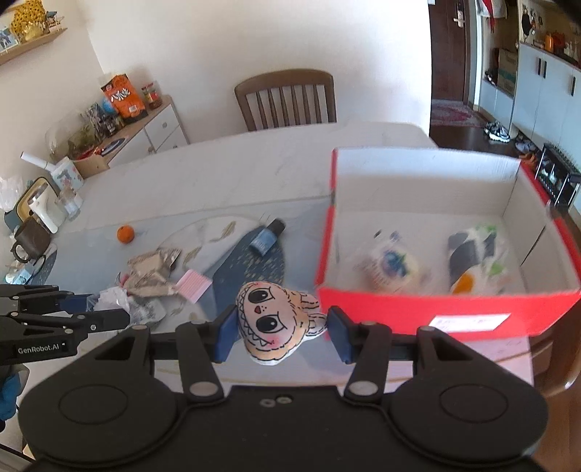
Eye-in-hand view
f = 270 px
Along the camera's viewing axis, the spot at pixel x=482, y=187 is 30.5 centimeters out.
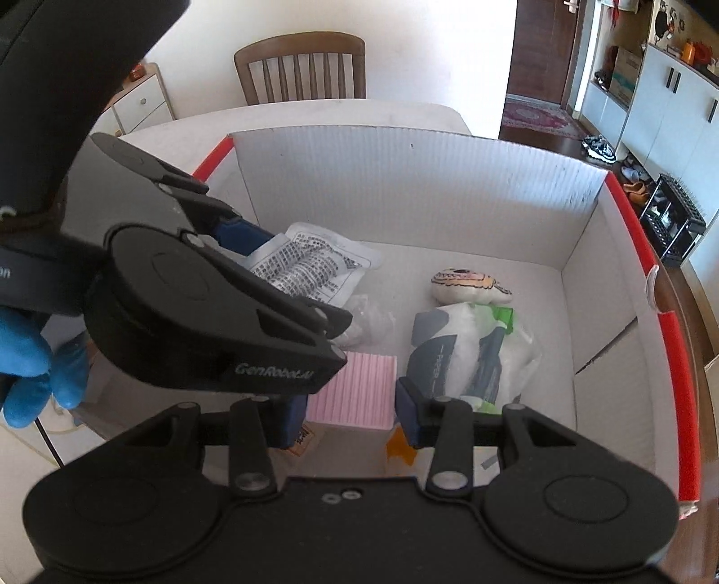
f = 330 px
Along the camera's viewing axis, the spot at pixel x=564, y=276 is 24.4 centimeters out.
